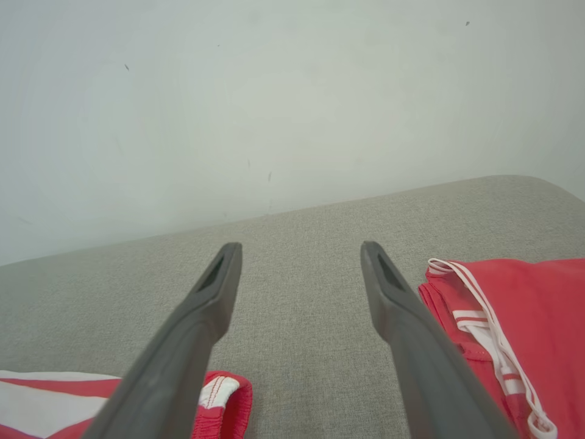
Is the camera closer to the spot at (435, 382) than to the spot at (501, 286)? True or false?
True.
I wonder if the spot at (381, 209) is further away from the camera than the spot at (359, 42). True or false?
False.
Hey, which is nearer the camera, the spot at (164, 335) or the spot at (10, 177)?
The spot at (164, 335).
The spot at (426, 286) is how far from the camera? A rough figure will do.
About 0.26m.
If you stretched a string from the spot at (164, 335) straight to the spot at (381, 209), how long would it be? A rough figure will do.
About 0.37m.
